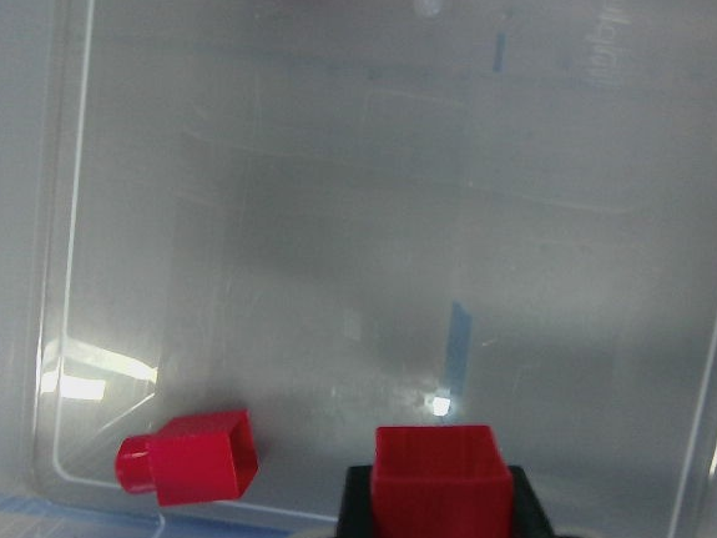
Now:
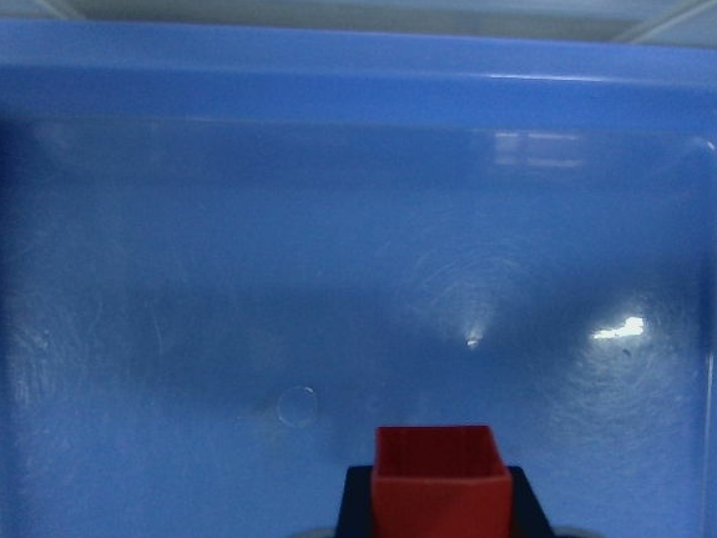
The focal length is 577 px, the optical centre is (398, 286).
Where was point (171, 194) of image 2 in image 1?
out of view
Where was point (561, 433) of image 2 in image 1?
out of view
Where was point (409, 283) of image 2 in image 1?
out of view
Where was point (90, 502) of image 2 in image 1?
out of view
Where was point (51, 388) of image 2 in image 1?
out of view
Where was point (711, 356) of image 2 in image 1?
out of view
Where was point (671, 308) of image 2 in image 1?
out of view
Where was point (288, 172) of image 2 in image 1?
out of view
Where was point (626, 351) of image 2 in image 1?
out of view
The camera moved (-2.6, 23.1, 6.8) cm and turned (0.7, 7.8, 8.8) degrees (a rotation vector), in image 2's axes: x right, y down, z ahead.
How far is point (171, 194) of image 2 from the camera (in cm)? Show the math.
Match in image 1: out of view, so can't triangulate
Estimated depth ≈ 21.0 cm
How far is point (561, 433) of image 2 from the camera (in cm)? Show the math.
Match in image 1: out of view, so can't triangulate
Estimated depth ≈ 23.7 cm
